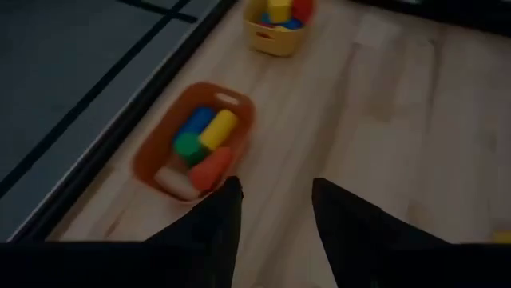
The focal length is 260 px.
the green block located at x=188, y=148 actual length	4 centimeters
the green block located at x=188, y=148 grip opening	3 centimeters
range the green block located at x=188, y=148 to the blue block located at x=196, y=124	6 centimeters
the blue block located at x=196, y=124 camera depth	34 centimeters
